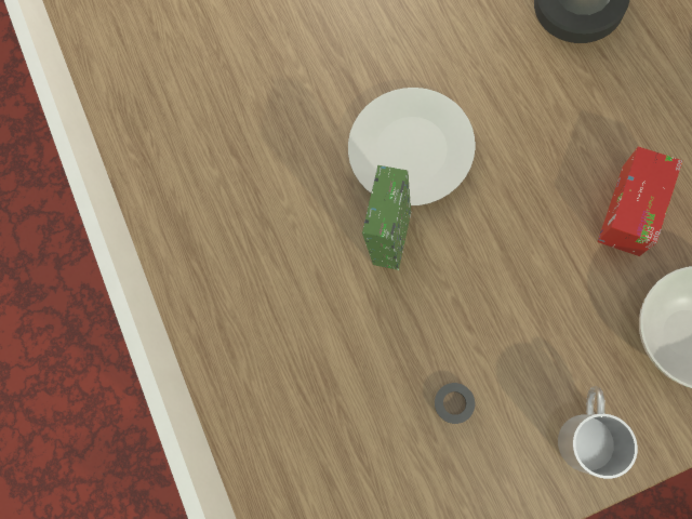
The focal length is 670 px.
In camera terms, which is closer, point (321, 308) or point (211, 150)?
point (321, 308)

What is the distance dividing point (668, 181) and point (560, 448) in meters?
0.395

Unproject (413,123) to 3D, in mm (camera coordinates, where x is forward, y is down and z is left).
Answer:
(1052, -214, -106)

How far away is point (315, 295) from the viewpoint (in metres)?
1.009

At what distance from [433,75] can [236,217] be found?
389 millimetres

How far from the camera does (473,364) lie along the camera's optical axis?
95.8cm

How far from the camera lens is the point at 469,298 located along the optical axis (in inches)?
38.60

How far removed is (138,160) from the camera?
3.599ft

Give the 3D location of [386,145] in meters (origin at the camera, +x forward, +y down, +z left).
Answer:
(1.049, -0.179, -0.064)

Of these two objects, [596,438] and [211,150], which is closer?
[596,438]

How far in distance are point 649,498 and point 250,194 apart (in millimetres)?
1156

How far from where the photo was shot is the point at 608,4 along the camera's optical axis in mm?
1028

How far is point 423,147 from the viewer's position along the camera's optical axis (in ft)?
3.414

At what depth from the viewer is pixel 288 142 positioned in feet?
3.524

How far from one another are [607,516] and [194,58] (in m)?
1.312

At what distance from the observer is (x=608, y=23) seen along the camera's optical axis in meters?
1.020
